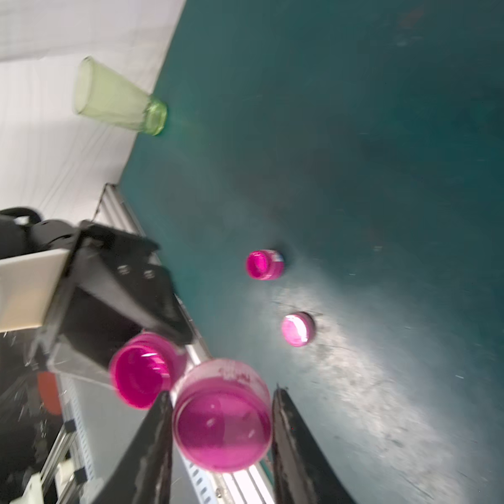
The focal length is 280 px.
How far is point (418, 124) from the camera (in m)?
0.25
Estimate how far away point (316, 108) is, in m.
0.32
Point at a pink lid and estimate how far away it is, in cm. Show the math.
Pixel: (297, 324)
Edge pixels: (282, 333), (314, 324)
Apparent span = sqrt((314 - 282)^2 + (333 - 324)^2) = 33 px
Real span: about 3.5 cm
Distance from the camera = focal length * real span / apparent span = 280 * 3.5 / 33 = 29.7 cm
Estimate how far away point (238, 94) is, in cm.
40.4
